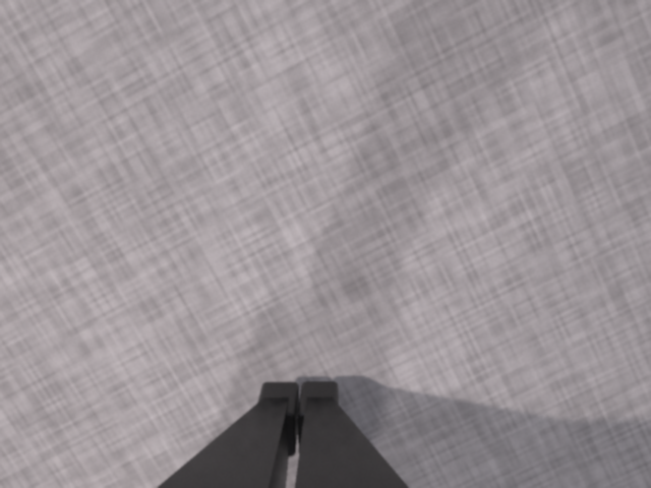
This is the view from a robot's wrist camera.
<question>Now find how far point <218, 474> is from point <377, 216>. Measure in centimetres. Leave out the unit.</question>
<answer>9.1</answer>
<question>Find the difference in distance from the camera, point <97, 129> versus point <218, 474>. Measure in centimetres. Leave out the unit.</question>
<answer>5.9</answer>
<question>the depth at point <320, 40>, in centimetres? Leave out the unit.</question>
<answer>17.4</answer>
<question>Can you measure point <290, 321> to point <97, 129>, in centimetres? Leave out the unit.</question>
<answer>8.1</answer>
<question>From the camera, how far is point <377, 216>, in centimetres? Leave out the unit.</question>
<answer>18.4</answer>
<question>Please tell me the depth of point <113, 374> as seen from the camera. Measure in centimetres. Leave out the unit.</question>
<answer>19.3</answer>
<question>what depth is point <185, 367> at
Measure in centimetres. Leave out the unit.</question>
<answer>19.3</answer>
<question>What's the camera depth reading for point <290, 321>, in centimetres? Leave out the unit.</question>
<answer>19.0</answer>
